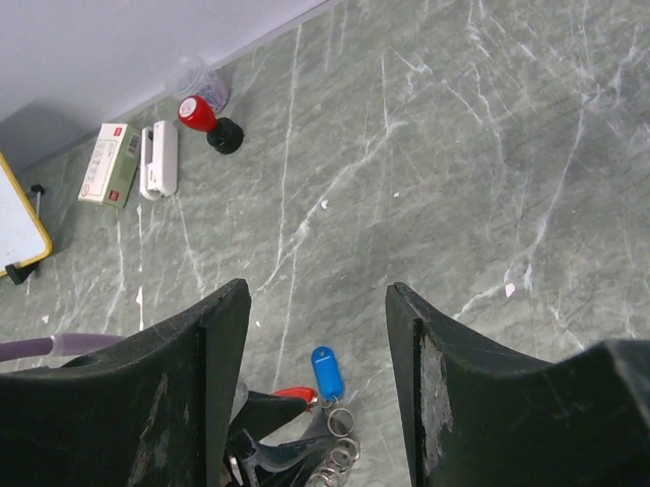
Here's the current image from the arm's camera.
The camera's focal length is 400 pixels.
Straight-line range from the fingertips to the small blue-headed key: 0.237 m.
